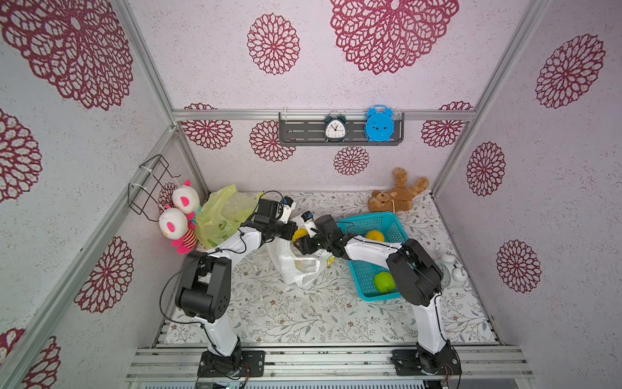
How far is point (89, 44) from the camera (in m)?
0.613
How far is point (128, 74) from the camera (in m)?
0.745
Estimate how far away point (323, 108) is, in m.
0.947
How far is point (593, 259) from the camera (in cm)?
58.0
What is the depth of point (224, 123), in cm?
99.2
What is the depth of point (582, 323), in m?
0.605
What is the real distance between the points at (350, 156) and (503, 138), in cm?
56.6
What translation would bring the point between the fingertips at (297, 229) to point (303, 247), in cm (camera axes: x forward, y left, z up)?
-6.8, -2.6, -6.1
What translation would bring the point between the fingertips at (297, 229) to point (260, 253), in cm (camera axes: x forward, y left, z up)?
6.9, 15.9, -10.6
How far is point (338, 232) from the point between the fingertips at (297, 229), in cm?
21.1
